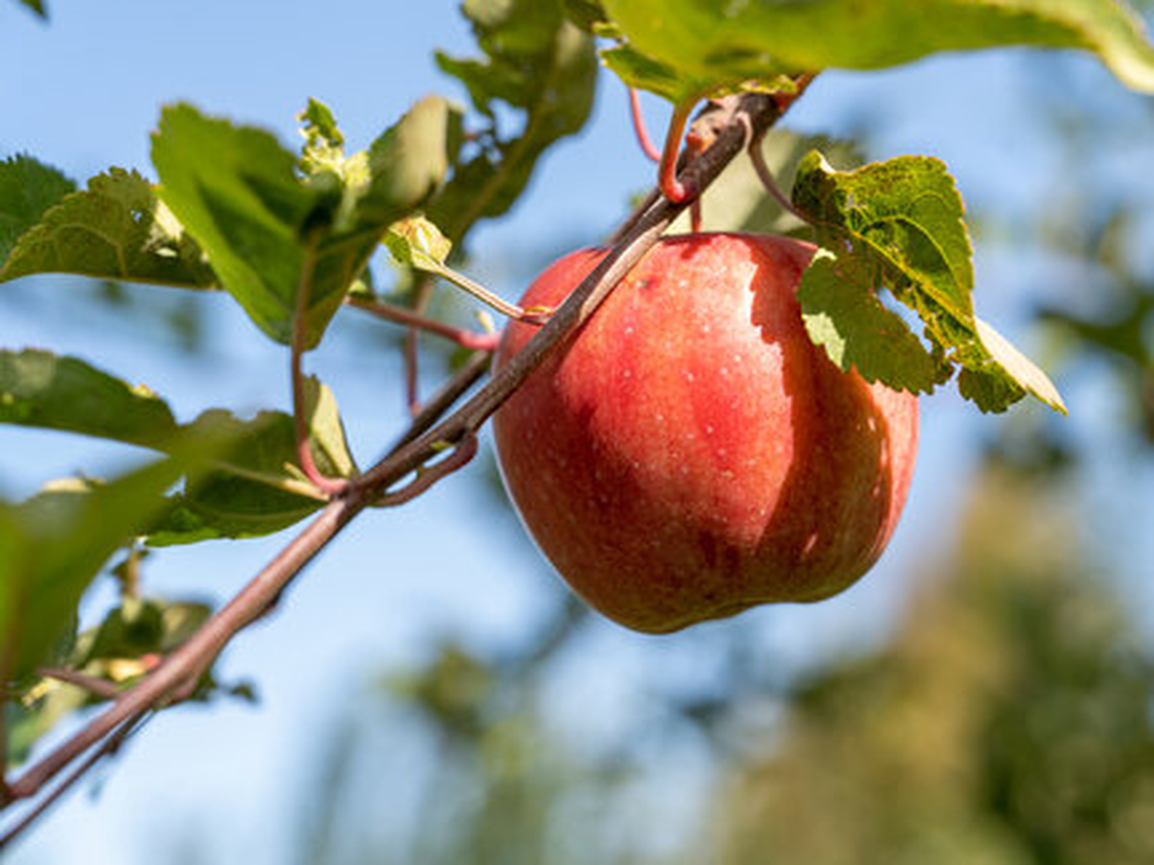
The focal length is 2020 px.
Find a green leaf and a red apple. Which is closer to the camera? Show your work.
Green leaf: pixel (845, 17), depth ≈ 28.9 cm
Red apple: pixel (698, 439), depth ≈ 38.4 cm
Comparison: 28.9 < 38.4
Answer: green leaf
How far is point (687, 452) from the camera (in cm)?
38.4
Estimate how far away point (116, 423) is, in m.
0.341
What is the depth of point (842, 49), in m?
0.295
